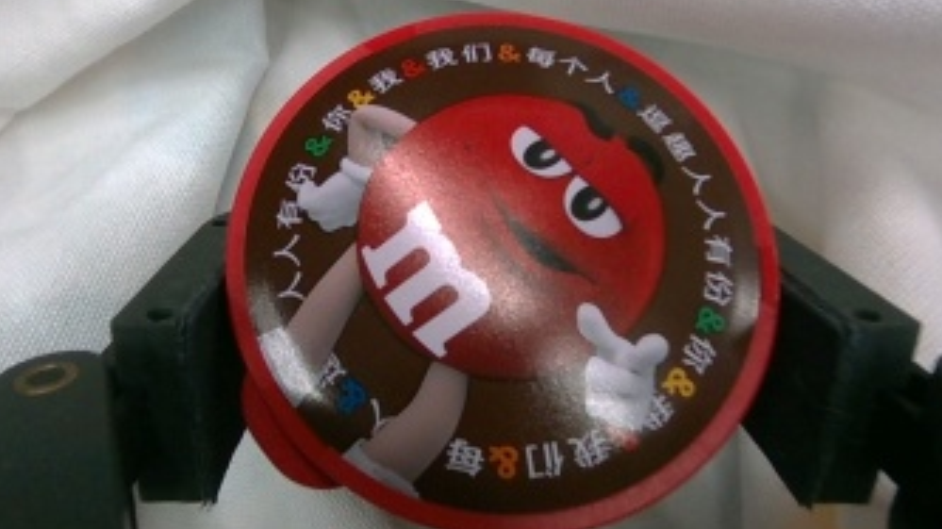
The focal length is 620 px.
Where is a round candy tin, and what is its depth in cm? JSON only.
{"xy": [502, 247], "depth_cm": 5.9}
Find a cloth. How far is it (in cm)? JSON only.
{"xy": [91, 12], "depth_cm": 12.4}
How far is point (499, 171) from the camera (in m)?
0.063
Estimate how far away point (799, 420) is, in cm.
7.0
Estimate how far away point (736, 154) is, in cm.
6.9
